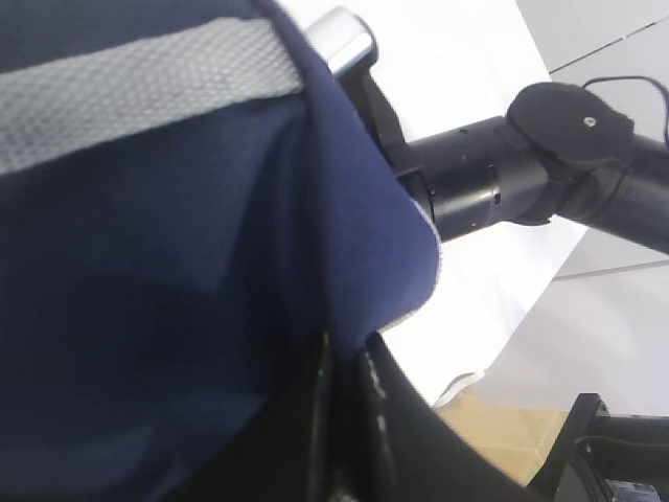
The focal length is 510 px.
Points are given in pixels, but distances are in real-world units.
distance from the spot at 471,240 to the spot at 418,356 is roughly 147 mm
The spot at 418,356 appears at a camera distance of 445 mm.
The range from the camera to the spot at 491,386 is 1449 mm.
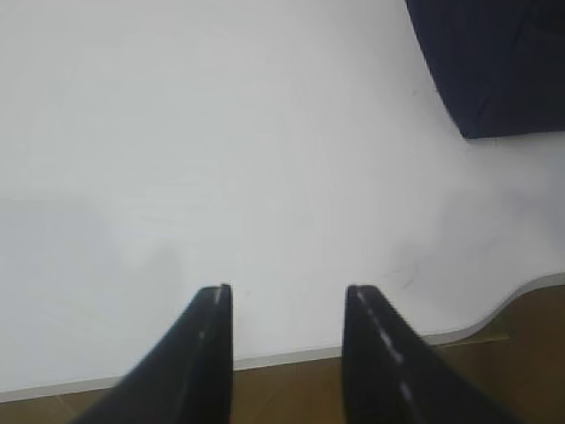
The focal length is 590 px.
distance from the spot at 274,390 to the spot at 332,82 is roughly 831 mm
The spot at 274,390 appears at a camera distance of 1129 mm.
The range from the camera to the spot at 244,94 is 415 mm.
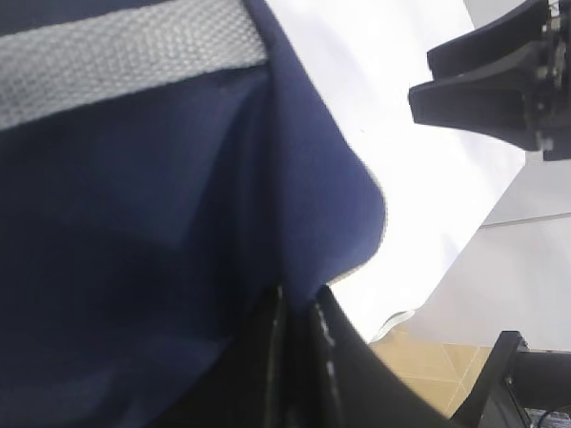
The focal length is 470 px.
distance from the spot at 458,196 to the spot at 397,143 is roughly 129 mm
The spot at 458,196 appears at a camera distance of 597 mm.
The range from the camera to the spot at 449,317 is 1382 mm.
